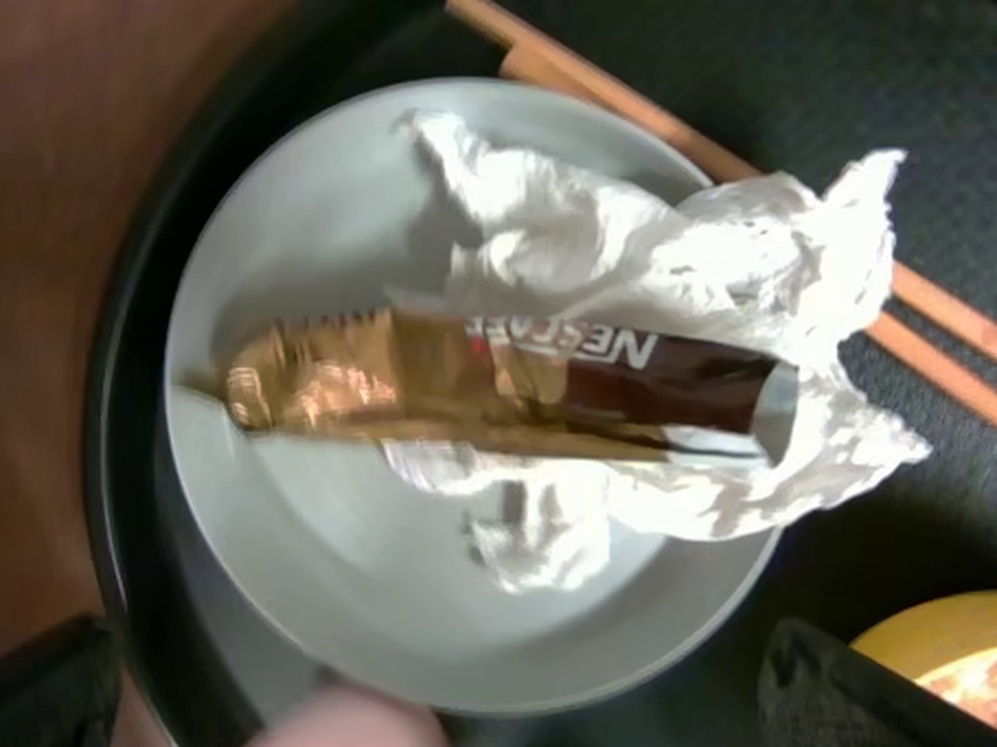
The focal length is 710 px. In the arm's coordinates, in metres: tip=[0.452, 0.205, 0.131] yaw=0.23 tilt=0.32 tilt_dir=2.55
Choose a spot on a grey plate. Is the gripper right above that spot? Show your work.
Grey plate: pixel (334, 228)
Where the gripper would land: (517, 459)
Error right in the image ≈ -0.059 m
Error up in the image ≈ 0.060 m
Image right, in the arm's axes = (cos(yaw), sin(yaw)) = (cos(0.23), sin(0.23)) = (0.974, 0.228)
Image up, in the arm's axes = (-sin(yaw), cos(yaw)) = (-0.228, 0.974)
Move = error right × image right + error up × image up = -0.059 × (0.974, 0.228) + 0.060 × (-0.228, 0.974) = (-0.071, 0.045) m
Target = tip + move = (0.452, 0.205) + (-0.071, 0.045) = (0.381, 0.250) m
Distance to move = √((-0.071)² + 0.045²) = 0.084 m
Lined up (within 0.02 m)? 0.084 ≥ 0.02, so no
